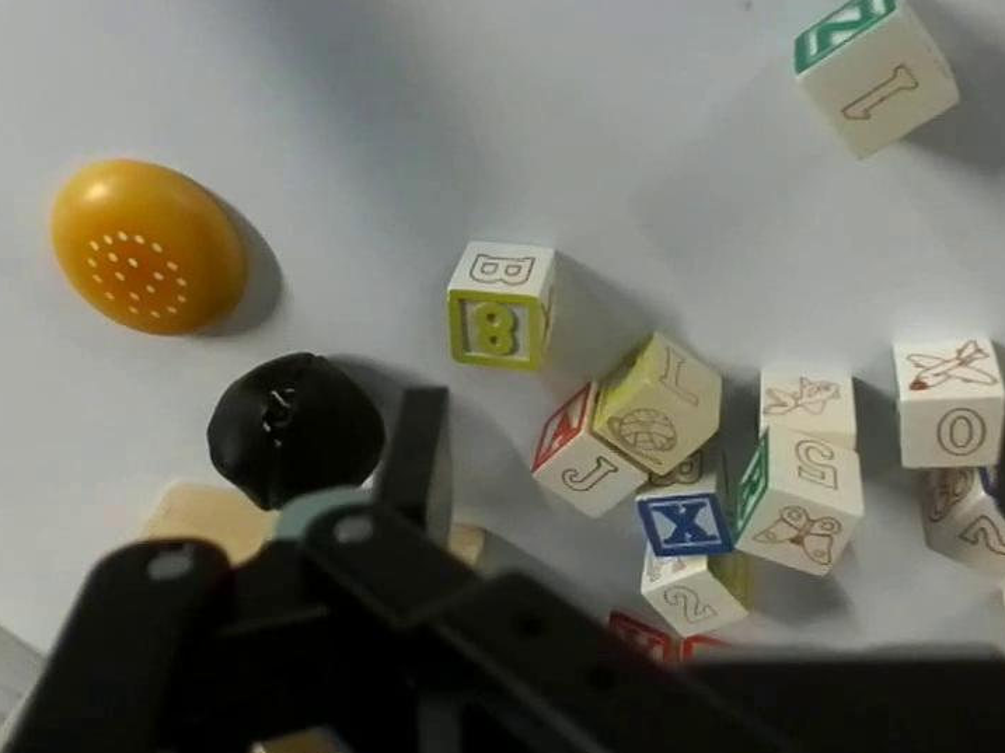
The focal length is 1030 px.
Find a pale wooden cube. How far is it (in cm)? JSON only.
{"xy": [875, 76], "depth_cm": 26.4}
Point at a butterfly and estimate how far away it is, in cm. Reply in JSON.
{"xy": [819, 391], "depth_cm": 34.5}
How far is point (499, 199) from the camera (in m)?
0.341
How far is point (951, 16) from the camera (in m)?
0.281
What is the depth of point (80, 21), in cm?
33.4
